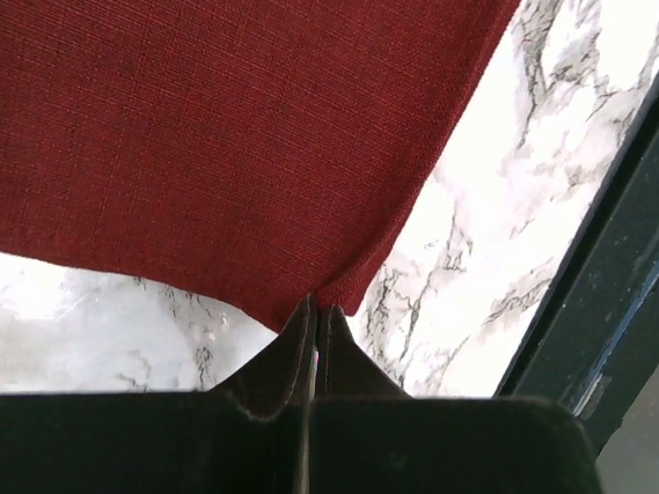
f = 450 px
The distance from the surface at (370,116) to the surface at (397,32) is 1 in.
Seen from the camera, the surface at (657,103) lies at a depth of 8 in.
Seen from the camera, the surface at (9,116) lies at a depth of 5 in.
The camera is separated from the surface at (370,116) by 6 in.
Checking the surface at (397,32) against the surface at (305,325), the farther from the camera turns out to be the surface at (397,32).
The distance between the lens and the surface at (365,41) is 6 in.
